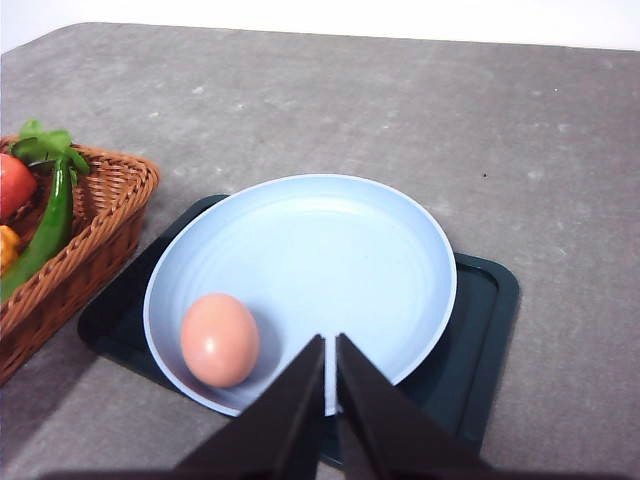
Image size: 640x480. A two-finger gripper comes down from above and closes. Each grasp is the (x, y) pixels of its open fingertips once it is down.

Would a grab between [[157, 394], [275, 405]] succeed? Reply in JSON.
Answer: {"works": false, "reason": "slips"}

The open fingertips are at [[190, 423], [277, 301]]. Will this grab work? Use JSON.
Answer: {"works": false, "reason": "blocked"}

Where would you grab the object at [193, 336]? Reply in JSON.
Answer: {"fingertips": [[175, 356], [280, 346]]}

